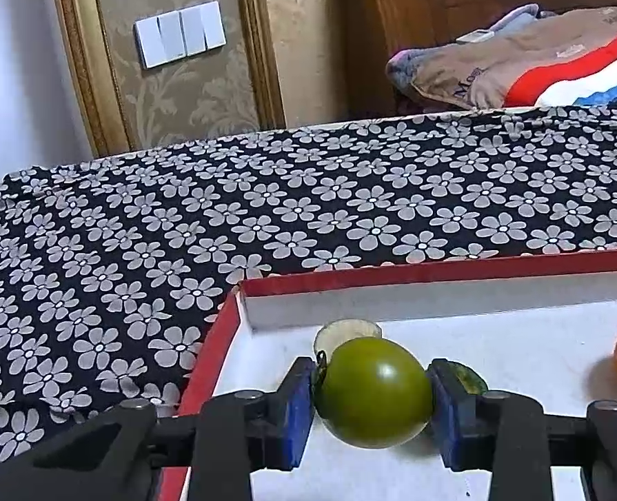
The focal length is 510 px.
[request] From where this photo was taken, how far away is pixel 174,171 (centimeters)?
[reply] around 53.1 centimeters
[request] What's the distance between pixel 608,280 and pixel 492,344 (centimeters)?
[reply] around 8.1 centimeters
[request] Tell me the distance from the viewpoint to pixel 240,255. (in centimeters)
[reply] around 38.0 centimeters
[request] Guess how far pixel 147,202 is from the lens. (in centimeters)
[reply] around 47.8 centimeters
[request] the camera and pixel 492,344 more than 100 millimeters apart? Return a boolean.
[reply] true
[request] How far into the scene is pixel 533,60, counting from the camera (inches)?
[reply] around 40.2 inches
